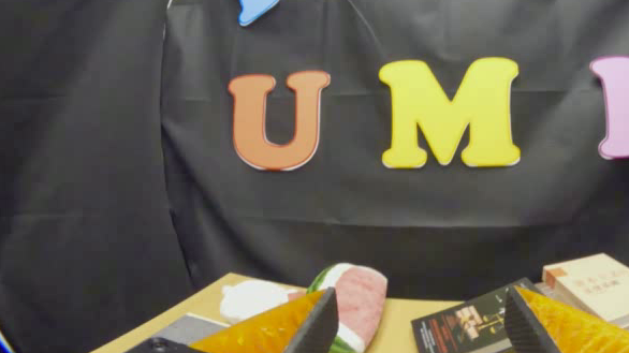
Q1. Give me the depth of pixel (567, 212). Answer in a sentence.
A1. The picture puts pixel (567, 212) at a depth of 0.69 m.

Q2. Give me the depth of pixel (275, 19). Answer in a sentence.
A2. The picture puts pixel (275, 19) at a depth of 0.99 m.

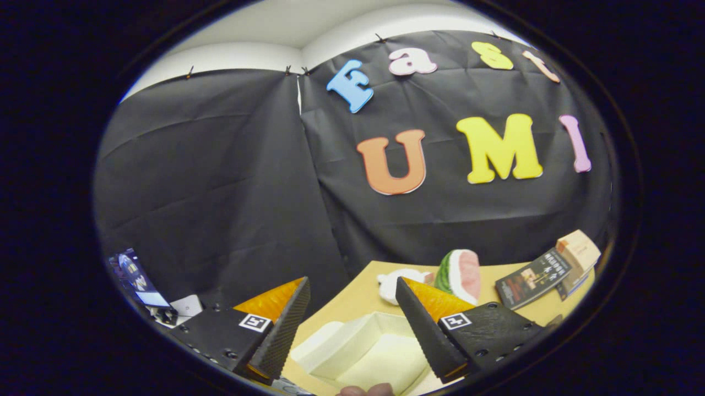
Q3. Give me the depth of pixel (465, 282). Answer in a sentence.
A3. The picture puts pixel (465, 282) at a depth of 0.37 m.

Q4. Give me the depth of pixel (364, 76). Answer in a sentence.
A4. The picture puts pixel (364, 76) at a depth of 0.72 m.

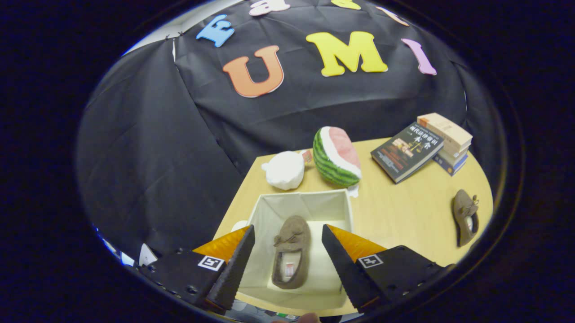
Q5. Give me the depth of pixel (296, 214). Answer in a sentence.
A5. The picture puts pixel (296, 214) at a depth of 0.35 m.

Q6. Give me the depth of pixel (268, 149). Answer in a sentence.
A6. The picture puts pixel (268, 149) at a depth of 0.88 m.

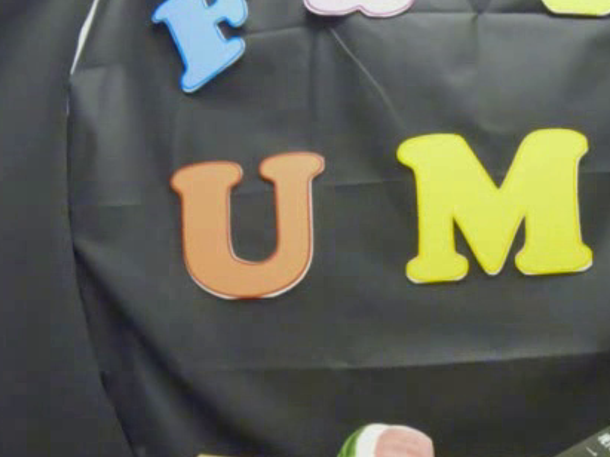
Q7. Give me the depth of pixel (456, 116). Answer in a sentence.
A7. The picture puts pixel (456, 116) at a depth of 0.85 m.

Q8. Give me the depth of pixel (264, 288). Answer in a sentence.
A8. The picture puts pixel (264, 288) at a depth of 0.96 m.

